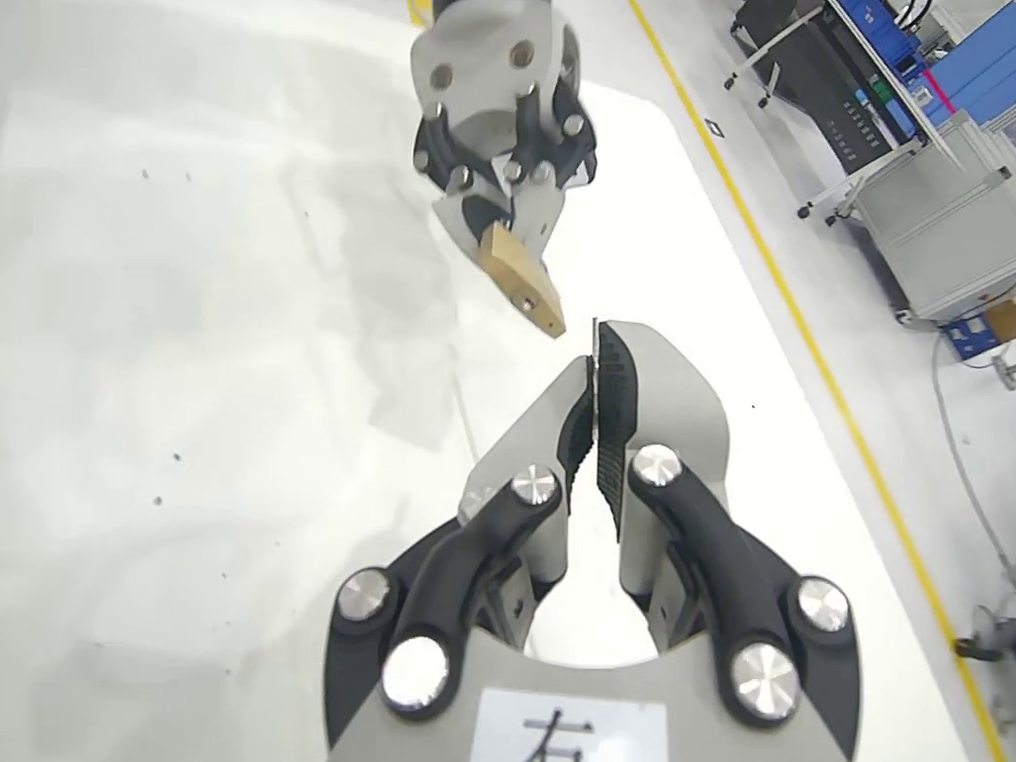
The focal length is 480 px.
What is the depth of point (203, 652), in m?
0.190
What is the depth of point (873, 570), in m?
0.429
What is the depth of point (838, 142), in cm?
241.9
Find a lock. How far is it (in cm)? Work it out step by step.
Position in the image: (523, 280)
Endpoints: (484, 233), (565, 326)
Apparent span = √((565 - 484)² + (326 - 233)²) = 123 px
Real span ≈ 5.2 cm
Depth = focal length × real span / apparent span = 480 × 5.2 / 123 = 20.3 cm
